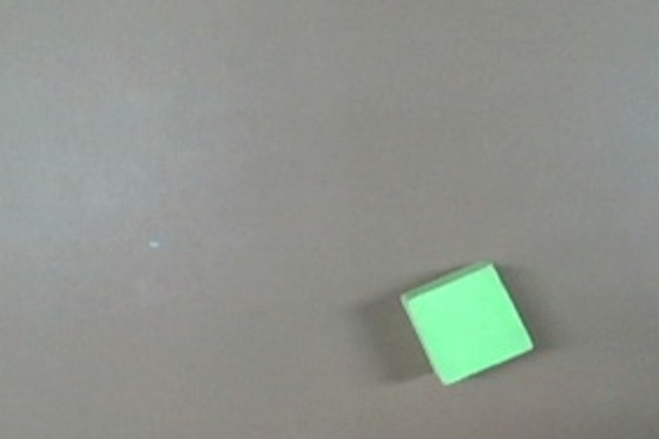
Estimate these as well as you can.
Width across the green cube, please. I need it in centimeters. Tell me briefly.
My estimate is 6.1 cm.
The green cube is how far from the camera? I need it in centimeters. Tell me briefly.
The depth is 56.9 cm.
